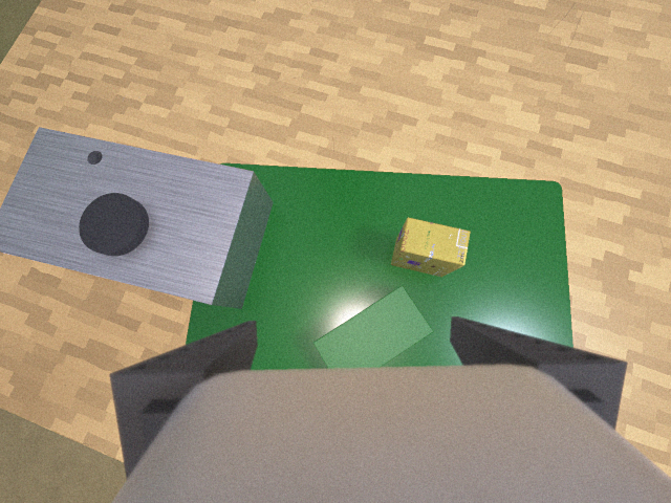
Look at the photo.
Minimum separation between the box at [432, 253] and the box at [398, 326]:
23 mm
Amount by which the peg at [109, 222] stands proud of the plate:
11 mm
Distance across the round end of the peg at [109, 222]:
53 mm
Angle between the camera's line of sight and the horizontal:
77°
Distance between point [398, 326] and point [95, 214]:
278 mm
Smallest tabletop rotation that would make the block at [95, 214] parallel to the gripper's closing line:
15°
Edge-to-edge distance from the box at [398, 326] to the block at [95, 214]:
85 mm
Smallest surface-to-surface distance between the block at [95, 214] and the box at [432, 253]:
141 mm
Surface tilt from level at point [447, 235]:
0°
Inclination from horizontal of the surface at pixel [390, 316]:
0°
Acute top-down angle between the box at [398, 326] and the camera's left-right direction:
32°
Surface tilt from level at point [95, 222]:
0°
